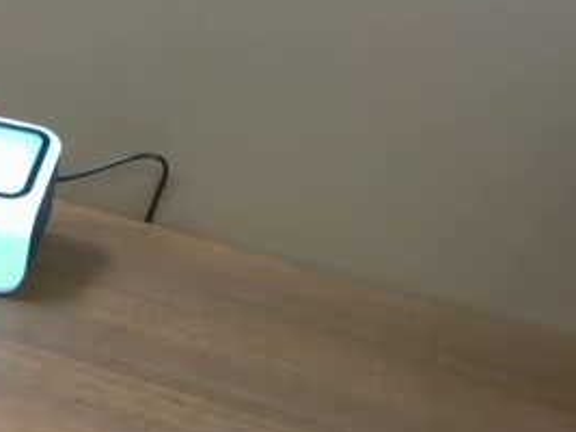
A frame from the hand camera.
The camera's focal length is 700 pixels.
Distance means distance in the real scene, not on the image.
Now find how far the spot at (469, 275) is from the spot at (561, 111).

about 15.2 centimeters

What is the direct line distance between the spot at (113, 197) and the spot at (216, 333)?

about 20.2 centimeters

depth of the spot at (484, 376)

about 52.6 centimeters

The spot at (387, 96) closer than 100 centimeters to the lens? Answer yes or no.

yes

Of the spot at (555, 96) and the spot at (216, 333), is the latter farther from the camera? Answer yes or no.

no

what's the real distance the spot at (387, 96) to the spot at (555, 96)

about 12.5 centimeters

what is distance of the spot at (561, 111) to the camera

about 56.8 centimeters

